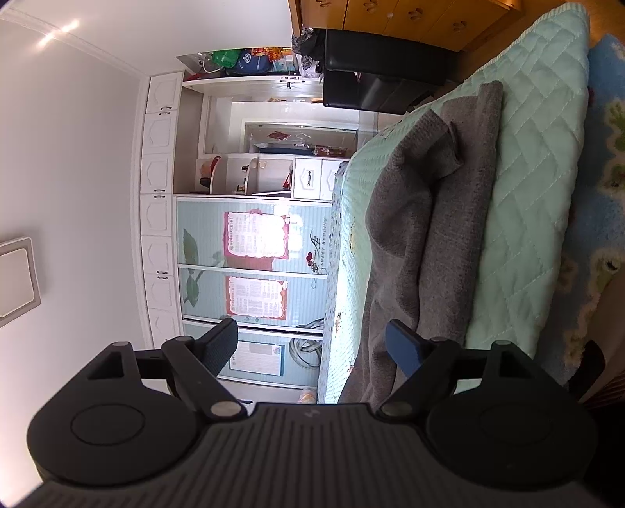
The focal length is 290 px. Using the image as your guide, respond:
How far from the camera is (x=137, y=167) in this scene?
252.8 centimetres

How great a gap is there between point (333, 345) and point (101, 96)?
2.73 meters

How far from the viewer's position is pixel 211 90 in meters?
2.54

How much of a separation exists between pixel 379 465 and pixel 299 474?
0.01 meters

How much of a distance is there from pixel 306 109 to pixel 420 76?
3.94 meters

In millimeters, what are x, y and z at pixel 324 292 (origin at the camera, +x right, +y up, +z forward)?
(95, -346, 2855)

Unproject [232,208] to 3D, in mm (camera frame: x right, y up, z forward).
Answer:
(-771, 460, 2656)

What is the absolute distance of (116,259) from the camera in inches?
95.98

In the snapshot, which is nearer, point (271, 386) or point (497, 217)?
point (497, 217)

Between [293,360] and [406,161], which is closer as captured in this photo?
[406,161]

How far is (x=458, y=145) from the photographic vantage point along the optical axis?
166 mm

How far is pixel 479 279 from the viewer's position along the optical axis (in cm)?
15.0

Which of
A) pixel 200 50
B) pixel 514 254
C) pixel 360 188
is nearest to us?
pixel 514 254

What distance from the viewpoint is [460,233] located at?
15.4cm

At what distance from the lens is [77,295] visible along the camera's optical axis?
6.071 feet

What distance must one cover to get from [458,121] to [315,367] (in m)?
3.16

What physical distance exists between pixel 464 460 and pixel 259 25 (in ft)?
7.66

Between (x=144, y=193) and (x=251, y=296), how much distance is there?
5.183 ft

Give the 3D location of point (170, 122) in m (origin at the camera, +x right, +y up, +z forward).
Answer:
(-1.442, 1.358, 2.442)

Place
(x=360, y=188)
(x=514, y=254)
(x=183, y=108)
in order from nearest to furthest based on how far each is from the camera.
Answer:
1. (x=514, y=254)
2. (x=360, y=188)
3. (x=183, y=108)

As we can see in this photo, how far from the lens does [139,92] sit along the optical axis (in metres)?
2.31

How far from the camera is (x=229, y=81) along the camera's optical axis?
220.9cm

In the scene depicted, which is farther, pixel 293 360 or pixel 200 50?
pixel 293 360
